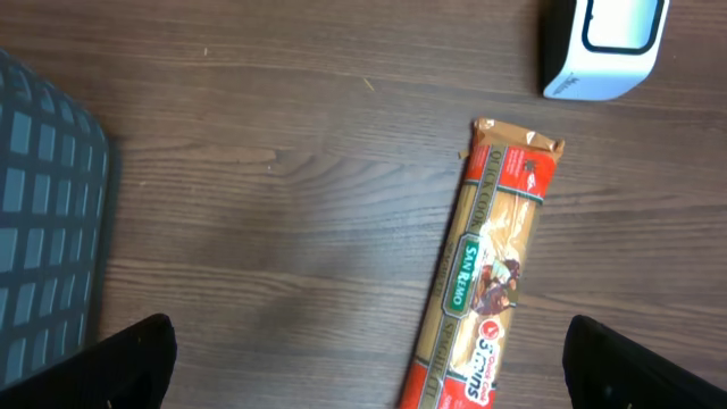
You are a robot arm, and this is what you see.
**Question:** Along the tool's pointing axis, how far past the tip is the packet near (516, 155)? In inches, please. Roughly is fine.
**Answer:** 11

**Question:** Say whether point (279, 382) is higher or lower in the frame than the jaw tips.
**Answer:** lower

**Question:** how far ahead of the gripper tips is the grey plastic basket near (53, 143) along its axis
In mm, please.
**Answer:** 187

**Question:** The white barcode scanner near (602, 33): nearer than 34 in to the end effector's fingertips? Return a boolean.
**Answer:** true

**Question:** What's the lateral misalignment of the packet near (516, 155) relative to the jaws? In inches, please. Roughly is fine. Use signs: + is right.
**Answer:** +6

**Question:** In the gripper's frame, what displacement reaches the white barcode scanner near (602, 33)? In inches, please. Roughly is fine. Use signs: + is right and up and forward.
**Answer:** [+9, +3, +12]

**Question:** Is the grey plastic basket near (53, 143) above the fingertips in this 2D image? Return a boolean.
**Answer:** true

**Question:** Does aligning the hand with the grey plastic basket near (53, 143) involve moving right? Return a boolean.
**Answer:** false

